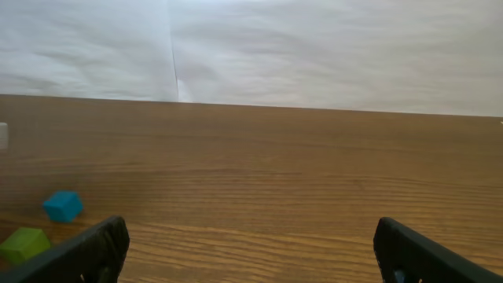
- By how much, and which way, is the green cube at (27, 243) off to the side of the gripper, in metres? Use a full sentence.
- In the left-right direction, the green cube at (27, 243) is displaced from the claw by 0.229 m left.
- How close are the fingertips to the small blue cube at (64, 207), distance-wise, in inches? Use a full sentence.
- Right now, the small blue cube at (64, 207) is 12.2 in from the gripper tips.
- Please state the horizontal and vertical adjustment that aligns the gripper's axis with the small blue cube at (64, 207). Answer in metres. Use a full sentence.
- In the gripper's own frame, pointing the fingers straight at the small blue cube at (64, 207) calls for a shift of 0.228 m left and 0.139 m down.
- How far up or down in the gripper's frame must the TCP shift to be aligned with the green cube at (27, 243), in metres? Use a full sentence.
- The up/down move of the end effector in its own frame that lines it up with the green cube at (27, 243) is 0.138 m down.
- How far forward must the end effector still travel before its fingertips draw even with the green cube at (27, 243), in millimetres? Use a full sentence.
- For the fingertips to be even with the green cube at (27, 243), the arm must advance 104 mm.
